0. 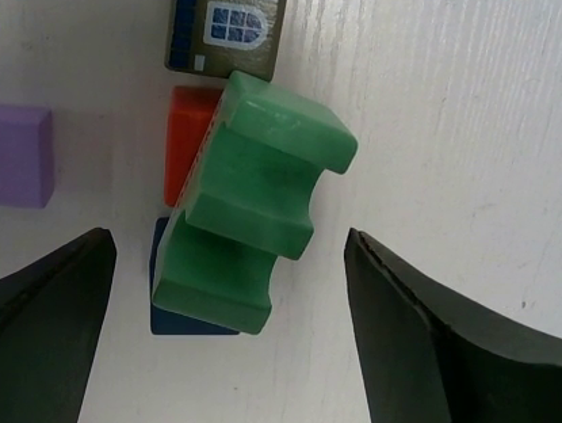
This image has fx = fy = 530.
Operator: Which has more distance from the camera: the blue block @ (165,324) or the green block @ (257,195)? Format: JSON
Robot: {"answer": "blue block"}
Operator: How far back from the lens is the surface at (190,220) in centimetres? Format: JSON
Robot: {"answer_cm": 12}
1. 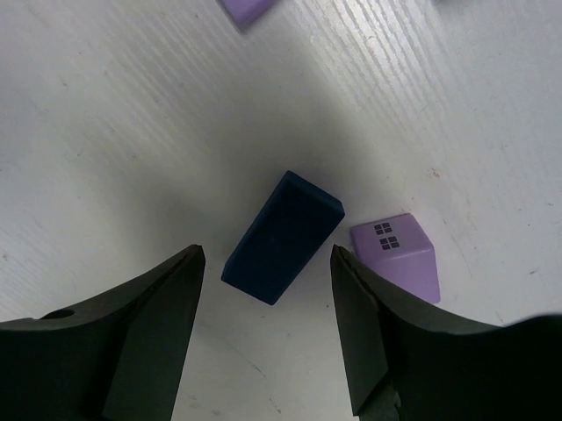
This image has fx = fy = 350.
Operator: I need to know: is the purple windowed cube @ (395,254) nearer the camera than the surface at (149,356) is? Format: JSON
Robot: {"answer": false}
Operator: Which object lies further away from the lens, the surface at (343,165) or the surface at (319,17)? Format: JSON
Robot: {"answer": "surface at (343,165)"}
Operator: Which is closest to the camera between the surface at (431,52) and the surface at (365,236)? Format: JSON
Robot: {"answer": "surface at (431,52)"}
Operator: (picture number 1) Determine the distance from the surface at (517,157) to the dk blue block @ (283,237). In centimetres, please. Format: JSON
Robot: {"answer_cm": 11}
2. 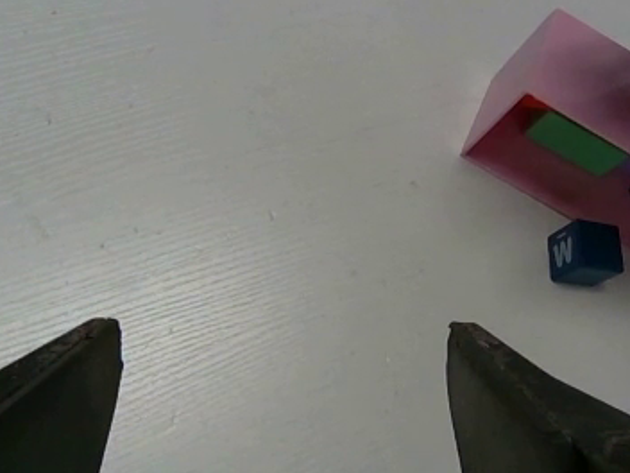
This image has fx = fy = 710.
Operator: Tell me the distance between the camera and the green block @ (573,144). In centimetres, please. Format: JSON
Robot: {"answer_cm": 39}
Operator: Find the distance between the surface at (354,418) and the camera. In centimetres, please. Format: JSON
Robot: {"answer_cm": 36}
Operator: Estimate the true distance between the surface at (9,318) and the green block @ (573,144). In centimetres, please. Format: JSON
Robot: {"answer_cm": 31}
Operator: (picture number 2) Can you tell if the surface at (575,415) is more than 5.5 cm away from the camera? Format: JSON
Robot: {"answer": true}
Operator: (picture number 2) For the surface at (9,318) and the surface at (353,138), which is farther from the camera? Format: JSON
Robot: {"answer": "surface at (353,138)"}
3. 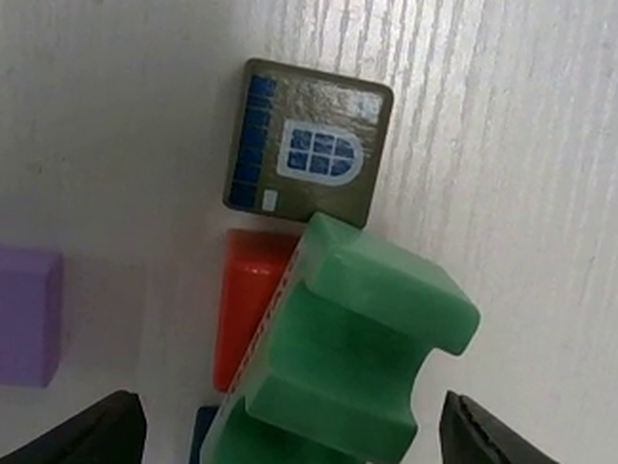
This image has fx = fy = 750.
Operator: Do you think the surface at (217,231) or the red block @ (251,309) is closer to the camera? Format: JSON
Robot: {"answer": "red block @ (251,309)"}
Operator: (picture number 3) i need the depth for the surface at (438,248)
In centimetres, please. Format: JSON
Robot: {"answer_cm": 19}
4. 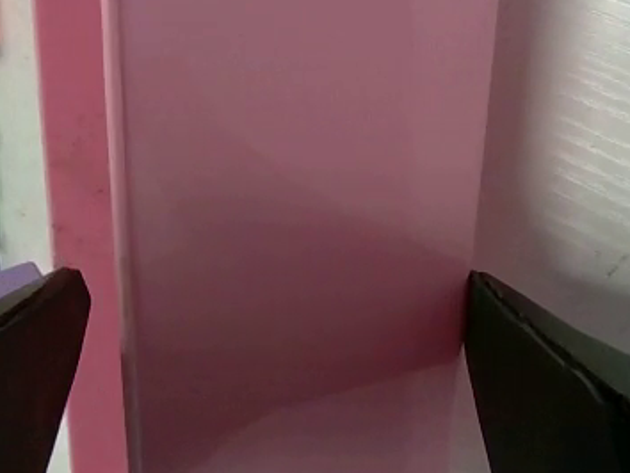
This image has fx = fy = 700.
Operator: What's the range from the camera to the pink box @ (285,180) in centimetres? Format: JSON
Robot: {"answer_cm": 12}
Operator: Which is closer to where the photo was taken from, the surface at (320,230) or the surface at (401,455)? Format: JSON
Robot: {"answer": "surface at (320,230)"}
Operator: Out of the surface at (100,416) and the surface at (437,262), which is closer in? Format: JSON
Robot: {"answer": "surface at (437,262)"}
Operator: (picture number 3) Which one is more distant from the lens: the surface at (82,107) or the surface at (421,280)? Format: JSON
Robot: {"answer": "surface at (82,107)"}
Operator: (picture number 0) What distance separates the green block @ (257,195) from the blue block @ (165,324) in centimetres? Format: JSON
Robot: {"answer_cm": 7}
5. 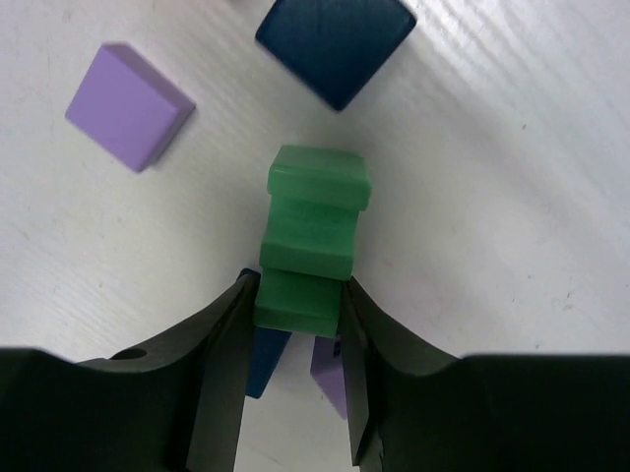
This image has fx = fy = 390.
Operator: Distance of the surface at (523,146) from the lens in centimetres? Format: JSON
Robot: {"answer_cm": 13}
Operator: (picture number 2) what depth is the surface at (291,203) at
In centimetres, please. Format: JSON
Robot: {"answer_cm": 39}
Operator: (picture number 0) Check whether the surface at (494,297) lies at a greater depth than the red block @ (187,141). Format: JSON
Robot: {"answer": true}
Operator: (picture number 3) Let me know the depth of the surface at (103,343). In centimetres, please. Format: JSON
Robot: {"answer_cm": 18}
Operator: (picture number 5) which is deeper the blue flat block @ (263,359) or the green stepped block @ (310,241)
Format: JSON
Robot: {"answer": "blue flat block"}
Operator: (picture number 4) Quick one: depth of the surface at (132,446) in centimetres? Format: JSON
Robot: {"answer_cm": 12}
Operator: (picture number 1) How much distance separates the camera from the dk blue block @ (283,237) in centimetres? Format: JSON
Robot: {"answer_cm": 15}
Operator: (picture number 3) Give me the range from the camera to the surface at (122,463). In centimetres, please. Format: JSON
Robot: {"answer_cm": 13}
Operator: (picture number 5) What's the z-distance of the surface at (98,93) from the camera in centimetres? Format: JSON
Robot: {"answer_cm": 12}
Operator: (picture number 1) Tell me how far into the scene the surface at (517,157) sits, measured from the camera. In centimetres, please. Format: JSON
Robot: {"answer_cm": 14}
